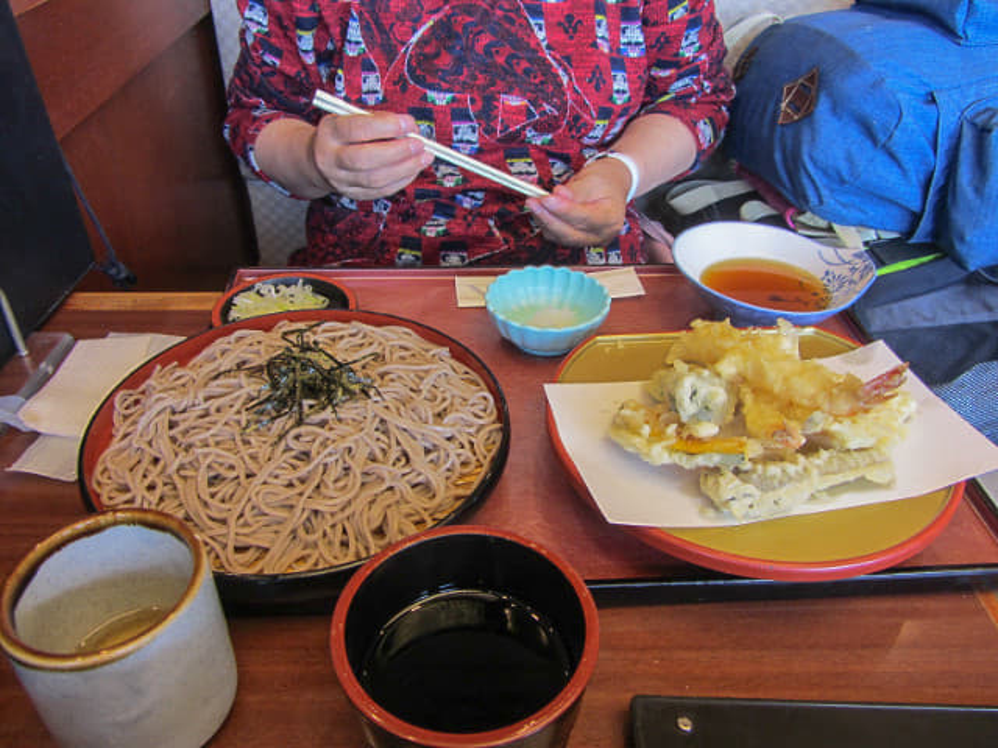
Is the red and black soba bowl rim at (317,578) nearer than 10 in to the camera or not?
Nope.
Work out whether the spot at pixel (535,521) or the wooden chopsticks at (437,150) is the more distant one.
The wooden chopsticks at (437,150).
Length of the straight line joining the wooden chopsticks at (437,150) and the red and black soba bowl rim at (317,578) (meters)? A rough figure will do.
0.37 m.
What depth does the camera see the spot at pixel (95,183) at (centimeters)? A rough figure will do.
91 cm.
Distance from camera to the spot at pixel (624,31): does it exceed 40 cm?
Yep.
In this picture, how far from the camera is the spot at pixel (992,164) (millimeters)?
790 mm.
